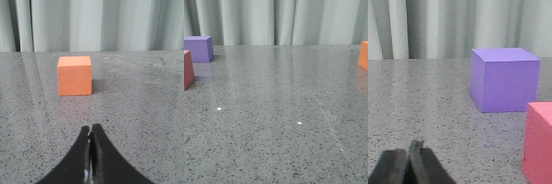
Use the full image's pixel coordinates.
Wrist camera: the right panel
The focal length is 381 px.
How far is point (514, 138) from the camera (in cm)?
36.7
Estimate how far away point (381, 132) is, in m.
0.38
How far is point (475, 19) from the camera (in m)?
0.67
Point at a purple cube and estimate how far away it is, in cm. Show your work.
Location: (504, 77)
Edge pixels: (470, 80), (538, 80)
Size in the image = 538 - 470 = 68 px
Real size ≈ 8.0 cm
Distance from the camera = focal length × real size / size in the image = 381 × 8.0 / 68 = 44.8 cm
